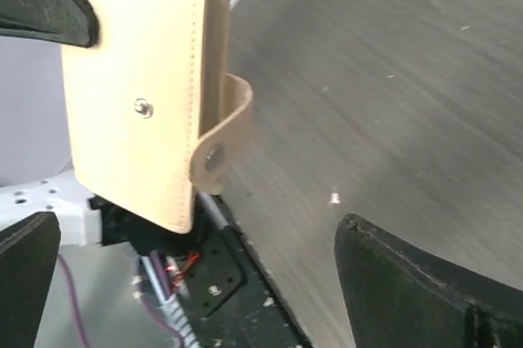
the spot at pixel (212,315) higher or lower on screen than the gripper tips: lower
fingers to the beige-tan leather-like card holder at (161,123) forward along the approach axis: 5cm
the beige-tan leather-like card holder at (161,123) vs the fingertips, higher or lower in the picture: higher
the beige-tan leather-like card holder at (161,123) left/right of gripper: left
